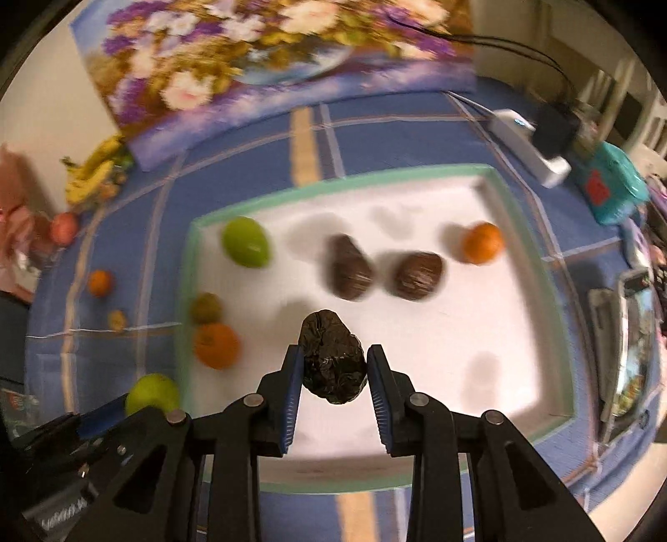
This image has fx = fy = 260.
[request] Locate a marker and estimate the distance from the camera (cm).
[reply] I don't see the marker anywhere in the frame.
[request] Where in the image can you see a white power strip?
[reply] 530,150
